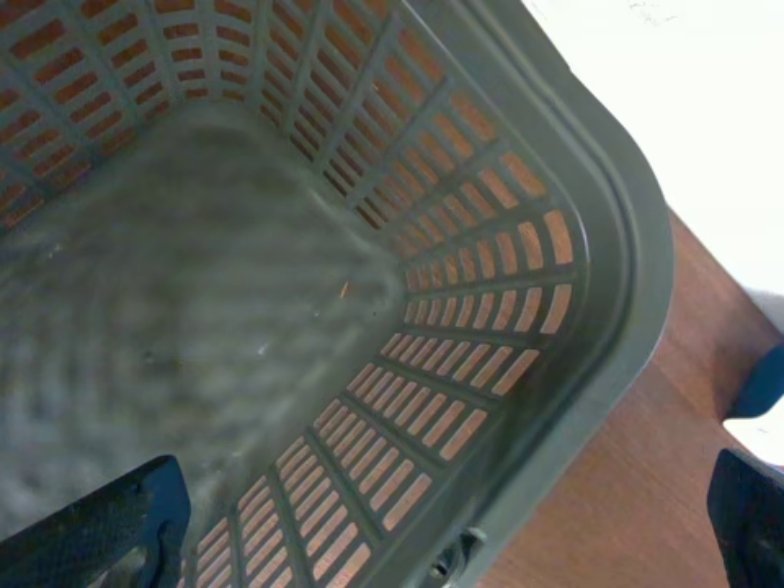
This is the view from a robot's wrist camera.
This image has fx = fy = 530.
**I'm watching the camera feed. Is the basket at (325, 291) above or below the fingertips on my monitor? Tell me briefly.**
The basket at (325, 291) appears above the fingertips in the picture.

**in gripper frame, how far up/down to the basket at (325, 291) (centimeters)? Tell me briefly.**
Go 11.0 centimeters down.

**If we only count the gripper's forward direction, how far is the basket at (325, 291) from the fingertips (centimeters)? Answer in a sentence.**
In the gripper's forward direction, the gap from the tips to the basket at (325, 291) measures 30.9 centimeters.

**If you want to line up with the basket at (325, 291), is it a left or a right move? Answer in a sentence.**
To line up with the basket at (325, 291), the gripper must shift left.

